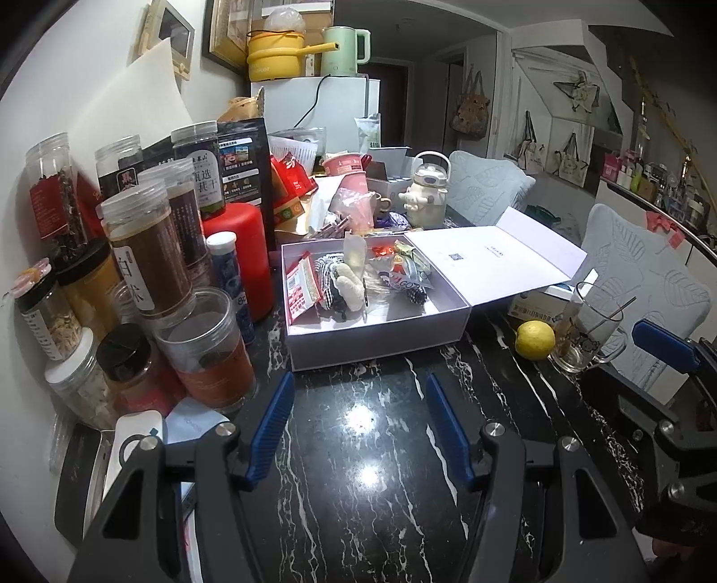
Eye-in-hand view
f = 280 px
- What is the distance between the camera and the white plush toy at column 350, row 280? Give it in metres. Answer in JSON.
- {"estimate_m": 0.365}
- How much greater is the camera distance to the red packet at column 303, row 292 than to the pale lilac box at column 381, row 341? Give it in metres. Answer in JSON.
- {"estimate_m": 0.071}
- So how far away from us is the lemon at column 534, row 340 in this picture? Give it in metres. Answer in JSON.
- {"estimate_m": 0.300}
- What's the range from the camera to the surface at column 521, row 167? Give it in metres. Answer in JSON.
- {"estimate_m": 1.667}
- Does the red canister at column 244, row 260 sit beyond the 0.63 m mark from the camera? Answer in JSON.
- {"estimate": false}
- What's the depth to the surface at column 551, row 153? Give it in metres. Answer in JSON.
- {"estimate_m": 1.689}
